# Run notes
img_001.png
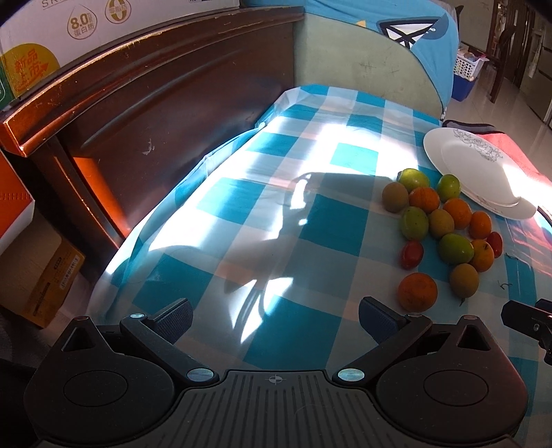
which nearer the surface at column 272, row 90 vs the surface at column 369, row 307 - the surface at column 369, row 307
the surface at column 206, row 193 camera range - 27 centimetres
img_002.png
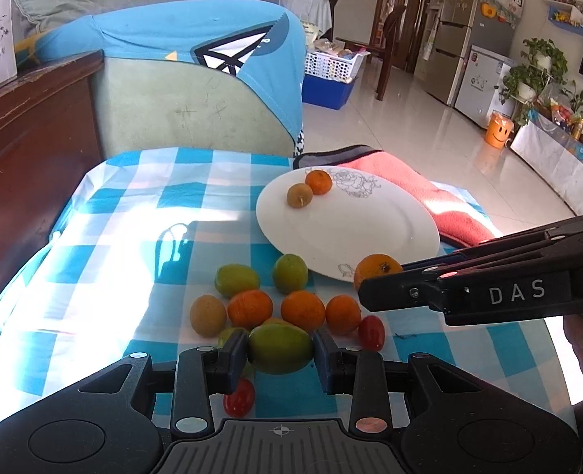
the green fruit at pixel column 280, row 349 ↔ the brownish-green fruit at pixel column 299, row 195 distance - 22 centimetres
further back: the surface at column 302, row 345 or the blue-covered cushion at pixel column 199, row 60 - the blue-covered cushion at pixel column 199, row 60
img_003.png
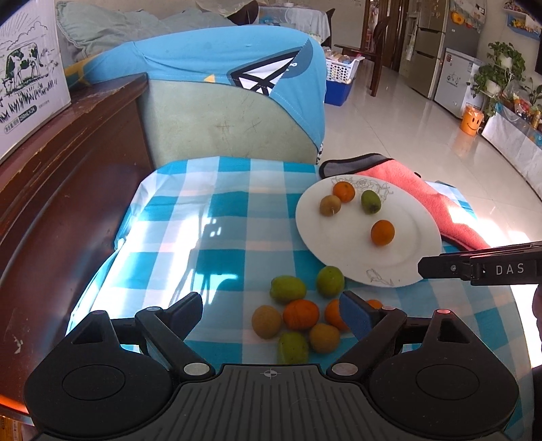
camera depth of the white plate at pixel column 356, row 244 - 30 centimetres
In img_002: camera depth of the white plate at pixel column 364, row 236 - 32 centimetres
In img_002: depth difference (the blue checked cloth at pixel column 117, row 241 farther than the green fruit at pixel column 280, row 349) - 15 centimetres
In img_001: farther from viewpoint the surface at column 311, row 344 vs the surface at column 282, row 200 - the surface at column 282, row 200
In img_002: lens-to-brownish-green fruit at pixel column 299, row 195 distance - 33 centimetres
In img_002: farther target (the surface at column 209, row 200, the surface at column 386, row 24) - the surface at column 386, row 24
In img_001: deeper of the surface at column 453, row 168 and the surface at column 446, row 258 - the surface at column 453, row 168
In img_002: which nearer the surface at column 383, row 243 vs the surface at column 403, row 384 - the surface at column 403, row 384
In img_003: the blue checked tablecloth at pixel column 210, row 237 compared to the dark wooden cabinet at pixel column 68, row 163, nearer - the dark wooden cabinet
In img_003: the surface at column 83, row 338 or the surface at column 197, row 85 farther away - the surface at column 197, row 85
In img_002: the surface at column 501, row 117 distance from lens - 181 centimetres
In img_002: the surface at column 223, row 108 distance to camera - 41 centimetres
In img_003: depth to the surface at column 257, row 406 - 5 centimetres
